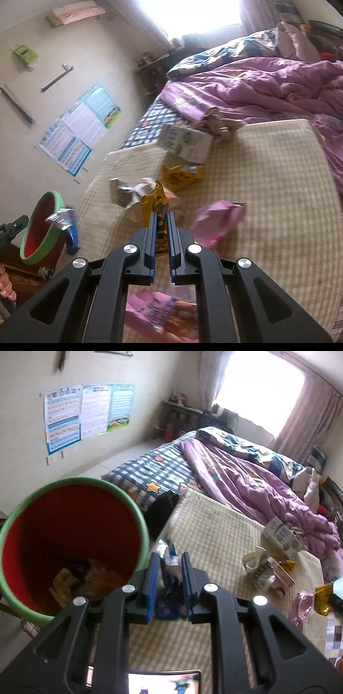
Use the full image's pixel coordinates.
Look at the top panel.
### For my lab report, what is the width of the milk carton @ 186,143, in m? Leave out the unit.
0.053

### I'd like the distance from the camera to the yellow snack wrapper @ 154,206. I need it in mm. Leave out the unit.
131

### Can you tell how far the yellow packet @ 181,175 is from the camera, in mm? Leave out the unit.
256

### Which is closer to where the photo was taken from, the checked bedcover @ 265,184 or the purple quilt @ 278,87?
checked bedcover

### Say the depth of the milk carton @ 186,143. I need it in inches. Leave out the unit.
10.4

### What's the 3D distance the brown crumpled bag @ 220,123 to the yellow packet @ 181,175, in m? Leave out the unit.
0.124

